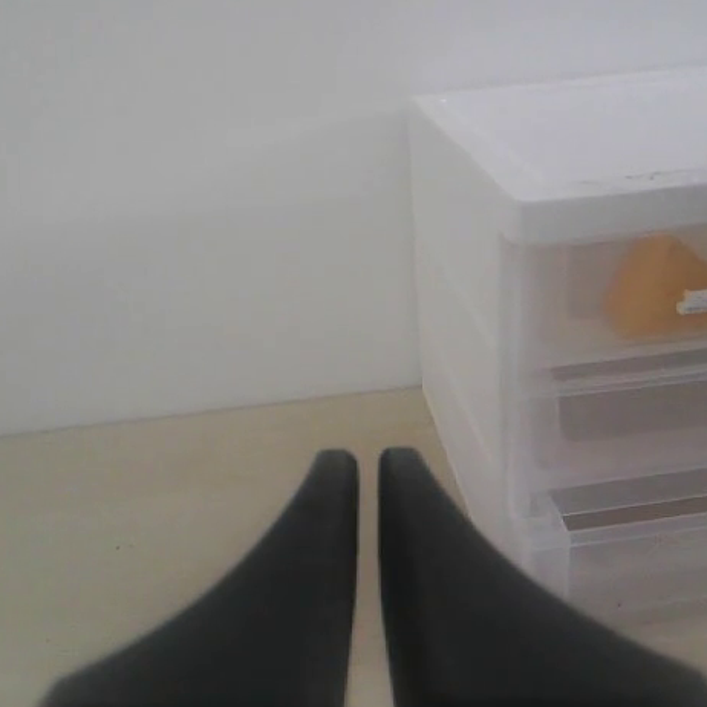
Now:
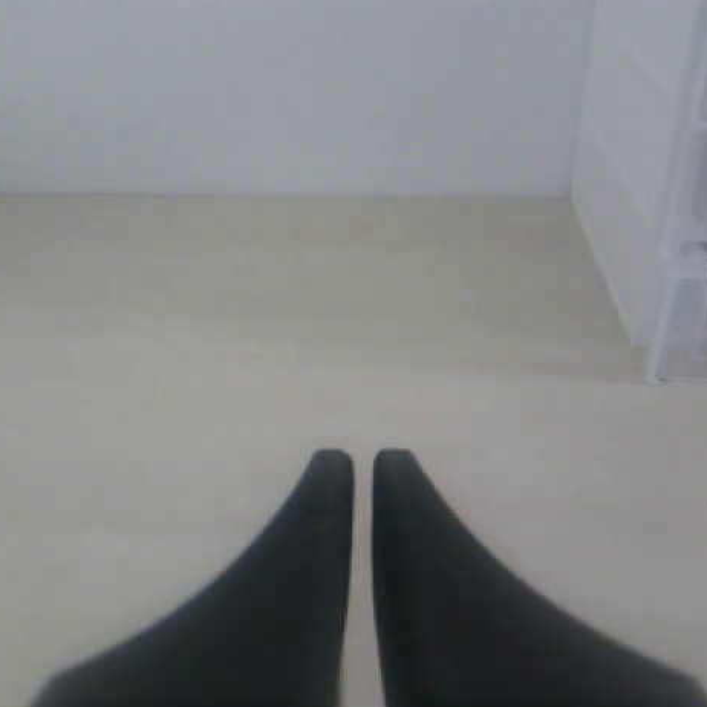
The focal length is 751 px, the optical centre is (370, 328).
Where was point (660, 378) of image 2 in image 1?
hidden
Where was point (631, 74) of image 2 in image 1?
[453, 303]
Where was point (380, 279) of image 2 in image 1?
[218, 536]
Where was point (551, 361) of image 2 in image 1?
hidden
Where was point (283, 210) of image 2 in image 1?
[110, 444]
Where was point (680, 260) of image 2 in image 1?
[530, 521]
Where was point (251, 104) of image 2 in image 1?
[59, 338]
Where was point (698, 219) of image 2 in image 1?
[542, 472]
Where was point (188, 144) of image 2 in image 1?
out of view
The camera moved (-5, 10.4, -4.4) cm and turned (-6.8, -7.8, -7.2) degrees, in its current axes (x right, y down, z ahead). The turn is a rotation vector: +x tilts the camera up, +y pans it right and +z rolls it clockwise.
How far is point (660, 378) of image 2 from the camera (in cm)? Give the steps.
Same point in image 1: hidden, so can't triangulate
Depth ≈ 44.9 cm
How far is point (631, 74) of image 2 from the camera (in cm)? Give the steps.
Same point in image 1: (453, 303)
Lens distortion: small
Without the rotation = (453, 303) rotated by (6.8, 7.8, 7.2) degrees = (568, 229)
Parallax in y = 229 - 74 = 155 px
Pixels from centre = 229 - 328 = -99 px
Depth = (focal length · move down - pixels from centre · move ahead) / parallax = (751 · 10.4 - (-99) · (-4.4)) / 155 = (7810.4 - 435.6) / 155 = 7374.8 / 155 = 47.6 cm
